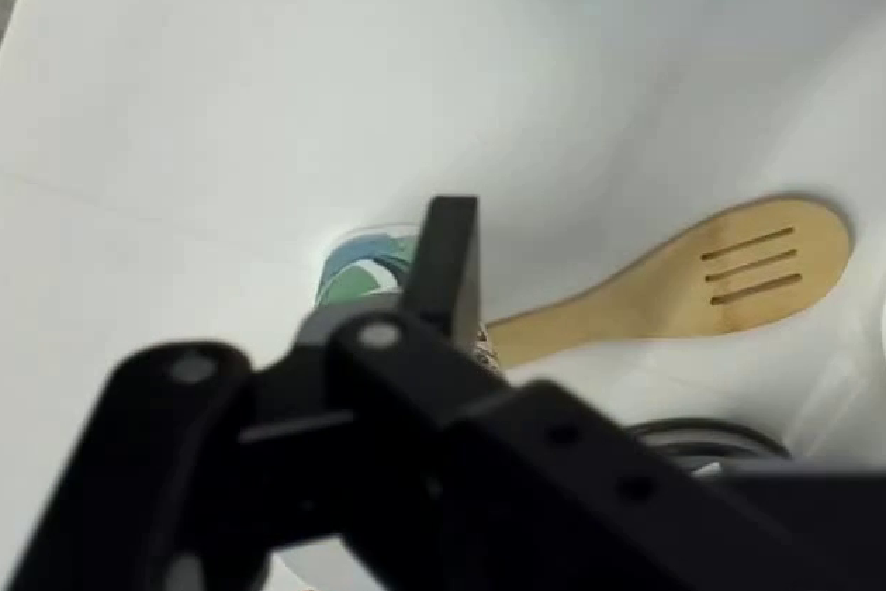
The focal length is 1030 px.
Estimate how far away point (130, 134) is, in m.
0.358
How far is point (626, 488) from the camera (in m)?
0.085
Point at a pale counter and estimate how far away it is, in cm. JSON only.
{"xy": [217, 56], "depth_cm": 35.2}
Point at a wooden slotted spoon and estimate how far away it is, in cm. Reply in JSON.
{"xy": [758, 275], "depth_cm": 43.8}
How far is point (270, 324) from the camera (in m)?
0.405
